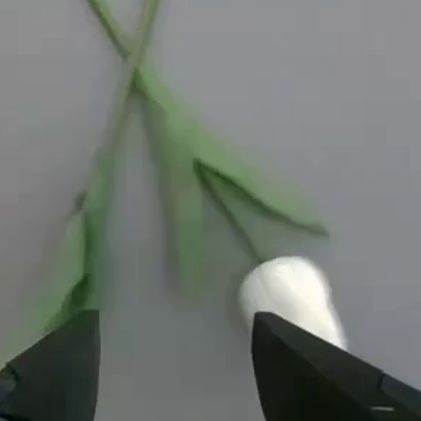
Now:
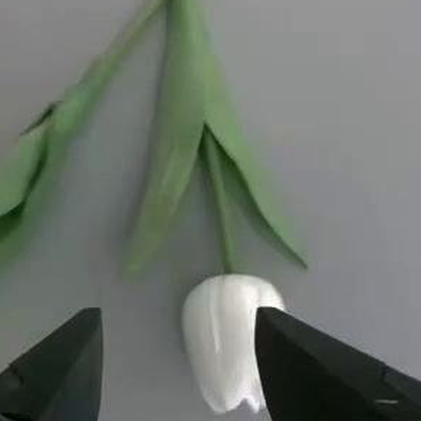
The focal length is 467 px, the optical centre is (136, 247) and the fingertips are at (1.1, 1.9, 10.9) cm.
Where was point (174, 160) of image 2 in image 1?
[181, 196]
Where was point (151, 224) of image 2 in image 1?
[186, 248]
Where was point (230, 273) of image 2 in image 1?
[263, 262]
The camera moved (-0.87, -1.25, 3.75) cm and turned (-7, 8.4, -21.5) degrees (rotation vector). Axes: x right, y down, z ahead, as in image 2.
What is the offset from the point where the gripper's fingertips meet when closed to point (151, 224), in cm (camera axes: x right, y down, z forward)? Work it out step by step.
In image 1: (186, 248)
Lens distortion: small
Corrected for the turn = (186, 248) rotated by (7, -8.4, 21.5) degrees = (126, 198)
Parallax in y = 198 − 224 = -26 px
Pixels from centre = 198 − 247 = -49 px
Depth = (focal length × move down − pixels from centre × move ahead) / parallax = (467 × (-1.25) − (-49) × 3.75) / (-26) = (-583.75 − (-183.75)) / (-26) = -400 / (-26) = 15.4 cm
Right of the camera = (x − centre x) × depth / focal length = (151 − 136) × 15.4 / 467 = 0.5 cm
Down from the camera = (y − centre y) × depth / focal length = (224 − 247) × 15.4 / 467 = -0.8 cm
From the fingertips = (right, down, depth) − fingertips = (0.5, -0.8, 15.4) − (1.1, 1.9, 10.9) = (-0.6, -2.7, 4.5) cm
If I closed now, would that point be between the fingertips? no
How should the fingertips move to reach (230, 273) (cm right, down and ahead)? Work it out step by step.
In image 1: (263, 262)
Lens distortion: small
Corrected for the turn = (263, 262) rotated by (7, -8.4, 21.5) degrees = (190, 238)
Parallax in x = 190 − 230 = -40 px
Pixels from centre = 190 − 136 = 54 px
Depth = (focal length × move right − pixels from centre × move ahead) / parallax = (467 × (-0.87) − 54 × 3.75) / (-40) = (-406.29 − 202.5) / (-40) = -608.79 / (-40) = 15.2 cm
Right of the camera = (x − centre x) × depth / focal length = (230 − 136) × 15.2 / 467 = 3.1 cm
Down from the camera = (y − centre y) × depth / focal length = (273 − 247) × 15.2 / 467 = 0.8 cm
From the fingertips = (right, down, depth) − fingertips = (3.1, 0.8, 15.2) − (1.1, 1.9, 10.9) = (2.0, -1.1, 4.3) cm
If I closed now, would that point be between the fingertips? no
